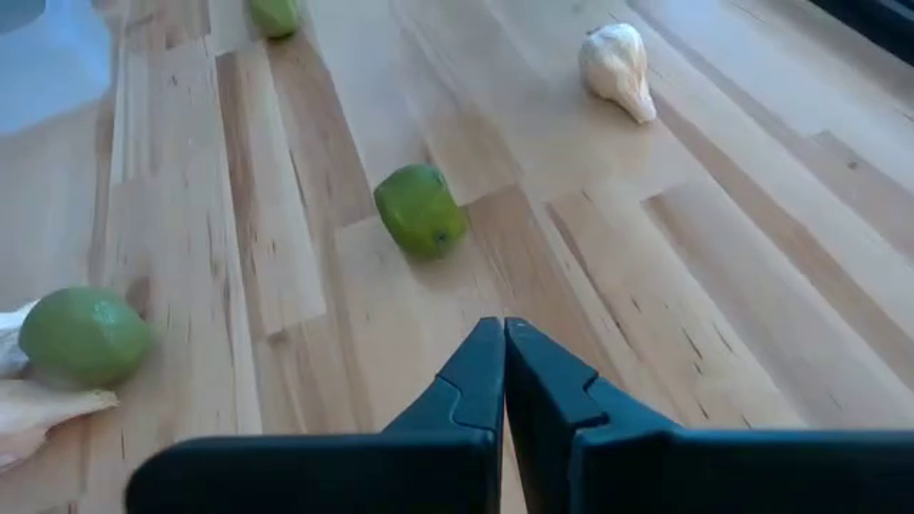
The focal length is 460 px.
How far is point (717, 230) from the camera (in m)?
0.235
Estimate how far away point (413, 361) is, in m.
0.227
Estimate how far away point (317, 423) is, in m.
0.219
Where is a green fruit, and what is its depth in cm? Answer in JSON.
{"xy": [423, 219], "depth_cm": 22.5}
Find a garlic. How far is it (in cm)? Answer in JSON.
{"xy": [614, 56], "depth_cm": 27.0}
